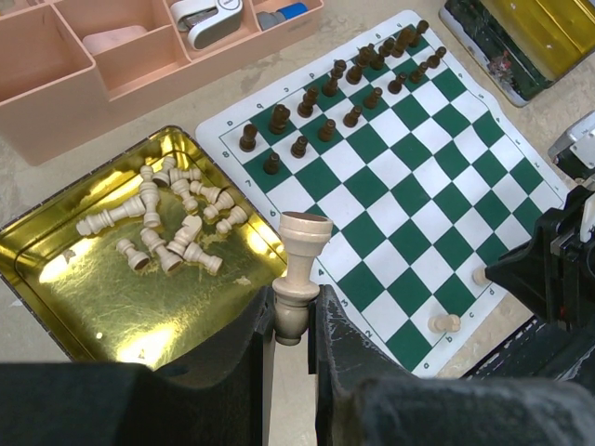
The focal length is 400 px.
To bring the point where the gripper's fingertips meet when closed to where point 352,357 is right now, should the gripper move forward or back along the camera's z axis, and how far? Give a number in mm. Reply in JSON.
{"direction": "back", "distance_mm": 66}

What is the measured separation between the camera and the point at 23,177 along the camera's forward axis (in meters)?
0.355

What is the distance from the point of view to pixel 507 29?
0.451m

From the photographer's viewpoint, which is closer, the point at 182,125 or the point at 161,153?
the point at 161,153

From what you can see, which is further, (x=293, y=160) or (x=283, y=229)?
(x=293, y=160)

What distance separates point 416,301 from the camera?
15.52 inches

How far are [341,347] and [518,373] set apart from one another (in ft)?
1.295

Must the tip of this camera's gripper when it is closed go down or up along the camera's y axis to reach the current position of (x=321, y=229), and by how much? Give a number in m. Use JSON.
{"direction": "up", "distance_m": 0.025}

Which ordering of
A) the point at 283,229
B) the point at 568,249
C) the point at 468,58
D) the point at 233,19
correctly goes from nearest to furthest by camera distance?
the point at 283,229 < the point at 568,249 < the point at 233,19 < the point at 468,58

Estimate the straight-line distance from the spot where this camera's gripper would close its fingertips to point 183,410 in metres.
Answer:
0.104

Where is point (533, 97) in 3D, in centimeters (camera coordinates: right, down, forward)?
(29.4, -15.7, 47.9)

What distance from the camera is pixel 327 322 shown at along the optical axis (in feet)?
0.345

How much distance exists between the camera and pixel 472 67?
0.503 metres

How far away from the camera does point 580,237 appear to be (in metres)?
0.256

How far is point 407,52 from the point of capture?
19.06 inches

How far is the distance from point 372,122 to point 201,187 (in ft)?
0.667

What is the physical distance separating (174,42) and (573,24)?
0.533 meters

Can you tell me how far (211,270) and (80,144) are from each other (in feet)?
0.547

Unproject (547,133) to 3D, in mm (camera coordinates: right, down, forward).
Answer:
(324, -116, 497)

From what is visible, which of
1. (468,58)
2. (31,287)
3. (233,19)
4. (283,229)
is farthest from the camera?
(468,58)

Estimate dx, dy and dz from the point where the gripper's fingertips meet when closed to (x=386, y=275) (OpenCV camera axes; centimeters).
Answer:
(8.8, 2.6, 24.7)

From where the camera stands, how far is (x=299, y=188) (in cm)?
40.3

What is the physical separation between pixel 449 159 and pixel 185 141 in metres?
0.290

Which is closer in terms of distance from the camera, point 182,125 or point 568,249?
point 568,249

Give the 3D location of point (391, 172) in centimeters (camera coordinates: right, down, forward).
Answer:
(10.3, -5.5, 42.8)

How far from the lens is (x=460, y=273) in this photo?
1.356ft

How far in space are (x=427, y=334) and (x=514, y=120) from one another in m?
0.302
